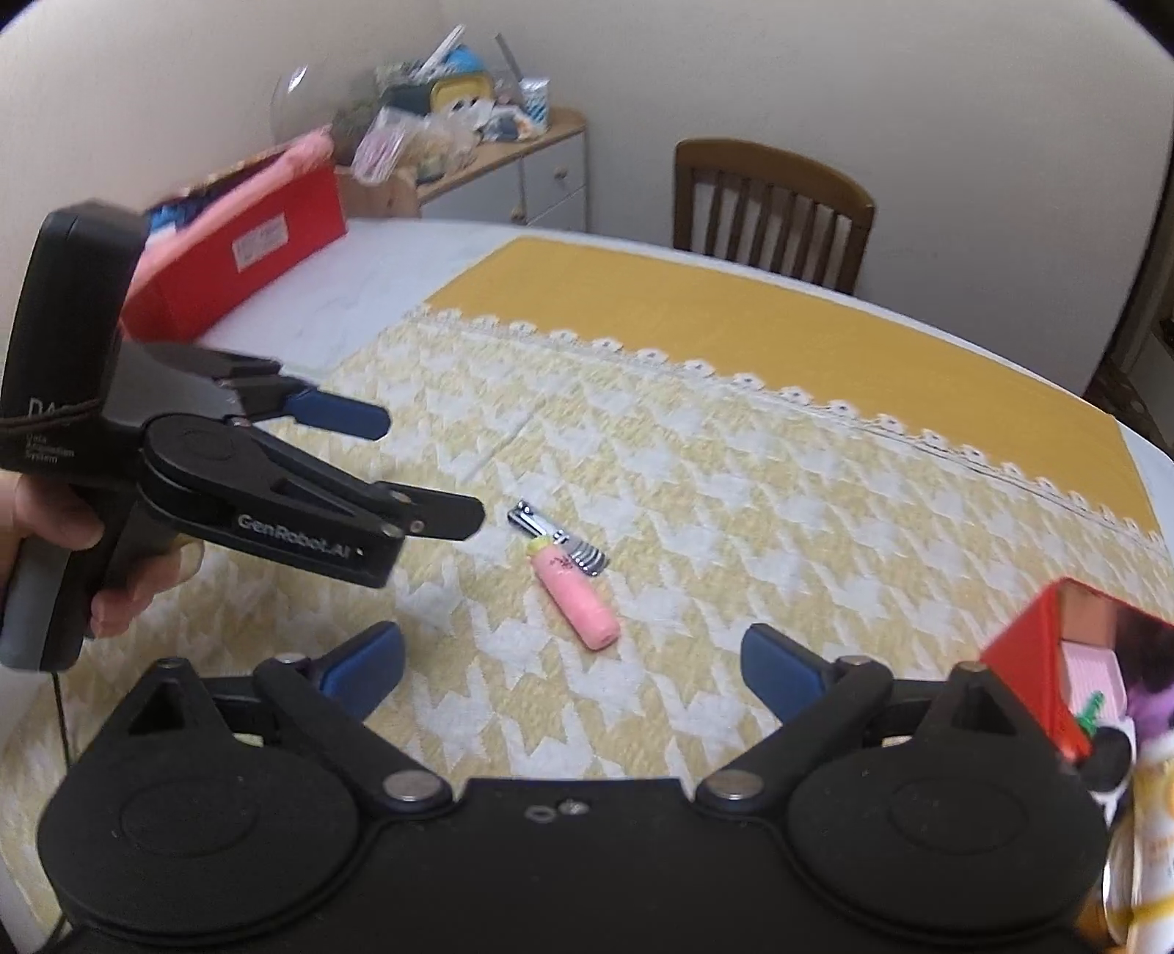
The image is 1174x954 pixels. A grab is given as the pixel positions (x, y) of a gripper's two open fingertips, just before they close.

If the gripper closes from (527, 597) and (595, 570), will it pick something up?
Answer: Yes

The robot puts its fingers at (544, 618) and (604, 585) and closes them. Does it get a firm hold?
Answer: Yes

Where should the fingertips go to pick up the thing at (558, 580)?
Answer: [[531, 608], [601, 572]]

